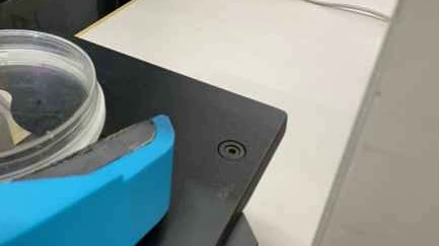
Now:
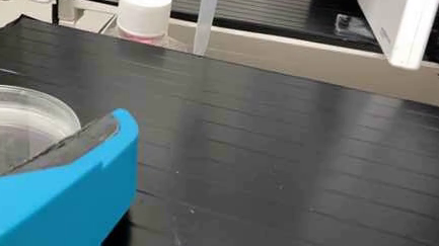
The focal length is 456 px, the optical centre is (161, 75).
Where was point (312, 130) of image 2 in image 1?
out of view
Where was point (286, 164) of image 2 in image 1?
out of view
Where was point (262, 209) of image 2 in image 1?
out of view
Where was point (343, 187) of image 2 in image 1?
out of view
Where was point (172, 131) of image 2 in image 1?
out of view
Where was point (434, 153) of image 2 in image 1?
out of view
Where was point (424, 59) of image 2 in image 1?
out of view
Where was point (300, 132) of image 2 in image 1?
out of view
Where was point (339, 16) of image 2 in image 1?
out of view
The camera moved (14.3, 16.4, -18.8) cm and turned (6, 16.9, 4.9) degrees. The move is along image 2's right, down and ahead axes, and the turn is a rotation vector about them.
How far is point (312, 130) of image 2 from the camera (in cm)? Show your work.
Same point in image 1: out of view, so can't triangulate
Estimated depth ≈ 24.0 cm
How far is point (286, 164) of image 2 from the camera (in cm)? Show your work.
Same point in image 1: out of view, so can't triangulate
Estimated depth ≈ 21.0 cm
